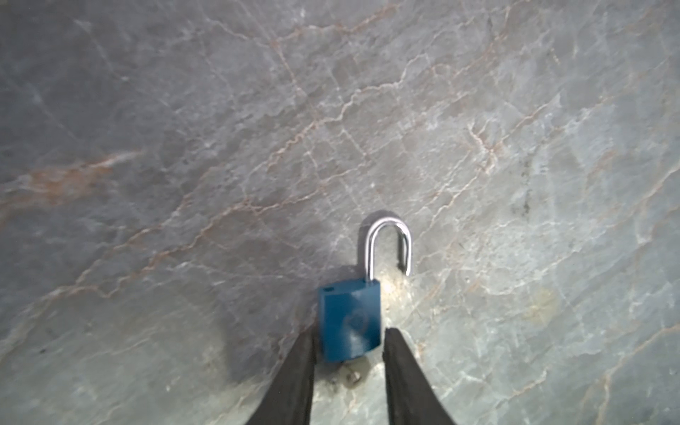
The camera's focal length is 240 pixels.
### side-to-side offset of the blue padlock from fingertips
Right: 0.3 cm.

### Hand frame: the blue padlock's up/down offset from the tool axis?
Up: 0.9 cm.

